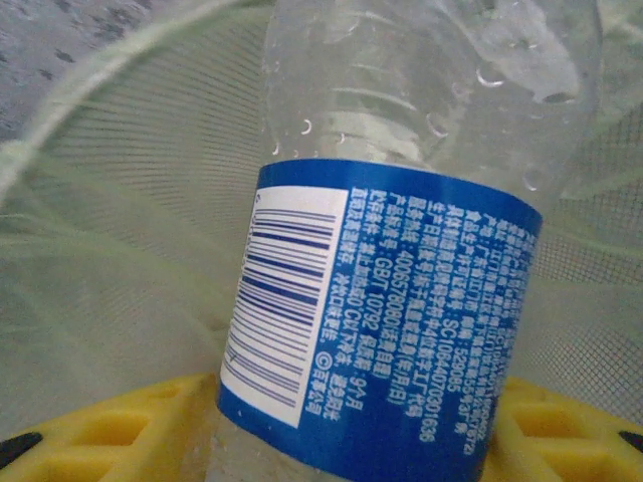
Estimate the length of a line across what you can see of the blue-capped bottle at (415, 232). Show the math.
Real span ≈ 4.8 cm
Edges: (254, 211), (533, 248)
Apparent span = √((533 - 254)² + (248 - 211)²) = 281 px
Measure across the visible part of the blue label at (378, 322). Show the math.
Real span ≈ 4.7 cm
Edges: (237, 294), (510, 350)
Apparent span = √((510 - 237)² + (350 - 294)²) = 279 px
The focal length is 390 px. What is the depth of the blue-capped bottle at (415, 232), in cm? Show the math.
Distance = focal length · real span / apparent span = 390 · 4.8 / 281 = 6.7 cm
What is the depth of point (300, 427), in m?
0.058
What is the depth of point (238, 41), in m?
0.144
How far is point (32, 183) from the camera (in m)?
0.124
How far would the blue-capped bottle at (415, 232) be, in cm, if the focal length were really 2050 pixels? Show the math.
Distance = focal length · real span / apparent span = 2050 · 4.8 / 281 = 35.0 cm
